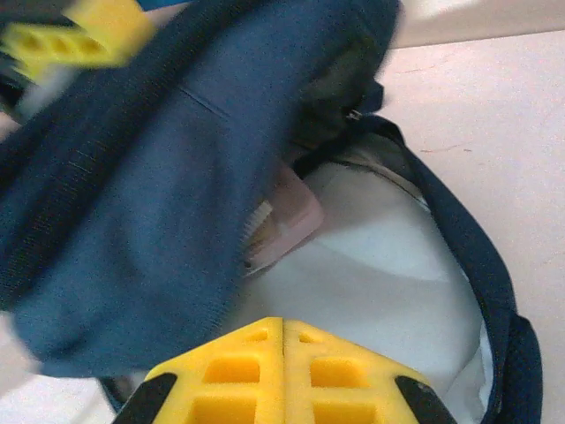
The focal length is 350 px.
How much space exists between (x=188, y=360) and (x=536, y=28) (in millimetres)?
593

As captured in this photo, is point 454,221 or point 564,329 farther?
point 454,221

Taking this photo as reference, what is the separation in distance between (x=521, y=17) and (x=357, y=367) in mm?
575

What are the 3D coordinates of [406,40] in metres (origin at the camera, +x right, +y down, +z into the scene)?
(0.199, -0.271, 0.543)

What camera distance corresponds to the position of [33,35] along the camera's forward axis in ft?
0.484

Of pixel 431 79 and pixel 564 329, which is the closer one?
pixel 564 329

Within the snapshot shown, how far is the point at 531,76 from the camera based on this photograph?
40.0cm

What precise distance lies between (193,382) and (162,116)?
0.108 metres

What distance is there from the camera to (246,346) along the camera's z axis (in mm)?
74

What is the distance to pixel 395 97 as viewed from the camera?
460mm

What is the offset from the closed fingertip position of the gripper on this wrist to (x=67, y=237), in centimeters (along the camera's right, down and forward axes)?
(-8.8, -2.3, 4.6)

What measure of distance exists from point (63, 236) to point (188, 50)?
90 mm

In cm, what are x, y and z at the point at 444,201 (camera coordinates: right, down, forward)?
(14.0, -0.9, 29.6)

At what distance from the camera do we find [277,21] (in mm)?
131

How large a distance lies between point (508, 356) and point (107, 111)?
265mm

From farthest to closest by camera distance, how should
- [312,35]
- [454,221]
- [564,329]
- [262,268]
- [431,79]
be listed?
[431,79] → [262,268] → [454,221] → [564,329] → [312,35]

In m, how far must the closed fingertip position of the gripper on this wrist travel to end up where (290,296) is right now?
0.233

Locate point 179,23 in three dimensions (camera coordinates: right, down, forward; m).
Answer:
(-0.041, -0.076, 0.138)

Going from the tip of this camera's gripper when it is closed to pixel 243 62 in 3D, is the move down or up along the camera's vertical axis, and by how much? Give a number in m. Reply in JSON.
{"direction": "up", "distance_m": 0.091}

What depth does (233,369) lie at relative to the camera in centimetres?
7.3

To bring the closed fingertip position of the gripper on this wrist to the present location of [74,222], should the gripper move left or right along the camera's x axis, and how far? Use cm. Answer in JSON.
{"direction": "left", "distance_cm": 8.4}

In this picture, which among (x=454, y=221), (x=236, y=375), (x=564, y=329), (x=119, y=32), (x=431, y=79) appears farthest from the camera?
(x=431, y=79)

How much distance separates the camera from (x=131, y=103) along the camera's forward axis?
0.438ft

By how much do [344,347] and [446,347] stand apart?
218mm

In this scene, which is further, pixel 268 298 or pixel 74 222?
pixel 268 298

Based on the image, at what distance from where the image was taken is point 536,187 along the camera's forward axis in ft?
1.008

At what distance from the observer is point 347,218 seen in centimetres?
35.7
